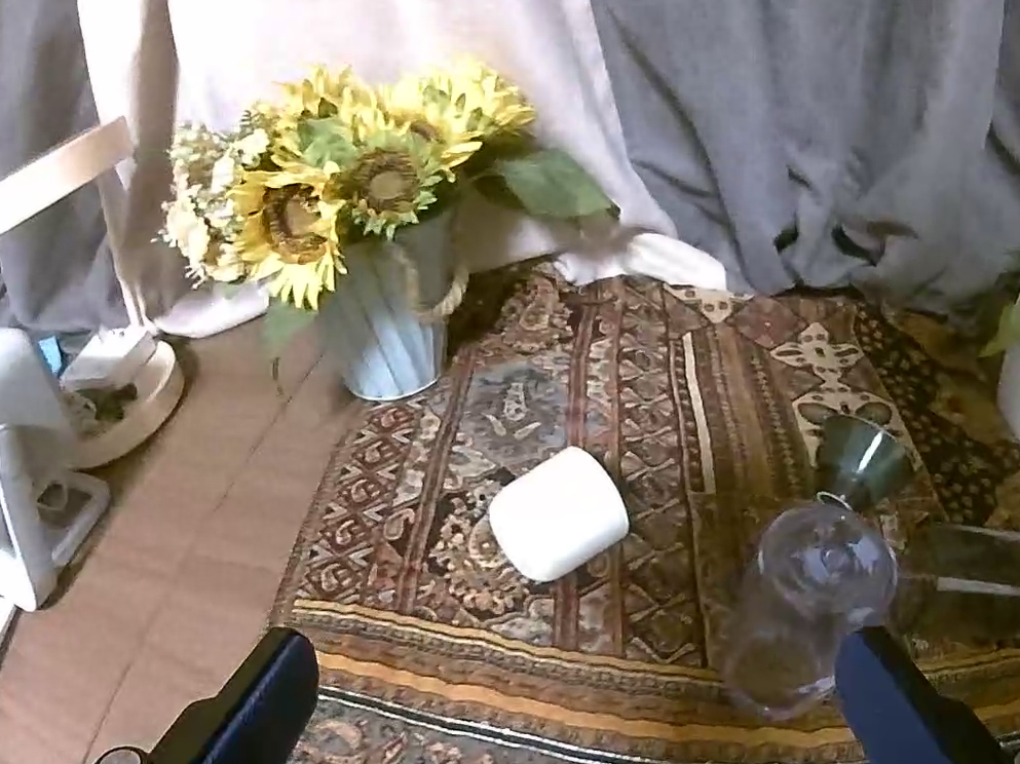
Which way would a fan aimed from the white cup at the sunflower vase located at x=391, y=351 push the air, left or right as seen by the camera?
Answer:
left
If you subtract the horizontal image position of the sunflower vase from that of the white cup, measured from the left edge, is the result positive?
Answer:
yes
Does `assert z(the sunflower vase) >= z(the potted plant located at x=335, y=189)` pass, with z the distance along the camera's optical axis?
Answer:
yes
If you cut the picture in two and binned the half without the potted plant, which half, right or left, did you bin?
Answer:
right
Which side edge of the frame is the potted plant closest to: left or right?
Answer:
left
